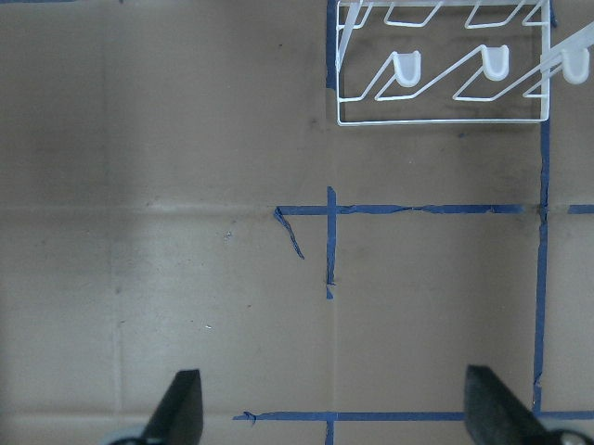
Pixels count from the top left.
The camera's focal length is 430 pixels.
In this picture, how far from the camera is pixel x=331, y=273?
~489 millimeters
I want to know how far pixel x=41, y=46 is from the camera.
~477 millimeters
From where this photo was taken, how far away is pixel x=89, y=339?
~497 millimeters
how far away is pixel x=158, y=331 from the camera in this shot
~496 millimeters
